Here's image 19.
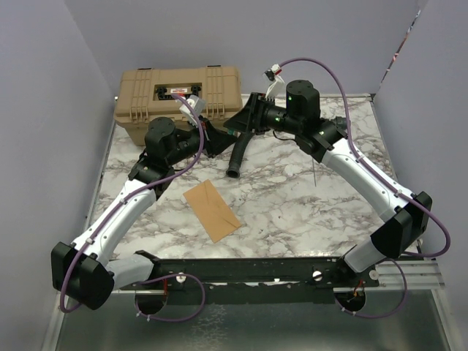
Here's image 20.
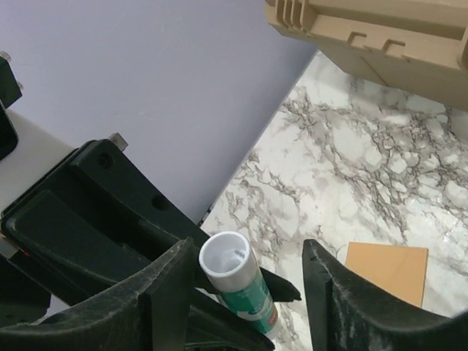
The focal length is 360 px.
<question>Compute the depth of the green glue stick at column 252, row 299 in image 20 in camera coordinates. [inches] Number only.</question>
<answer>6</answer>
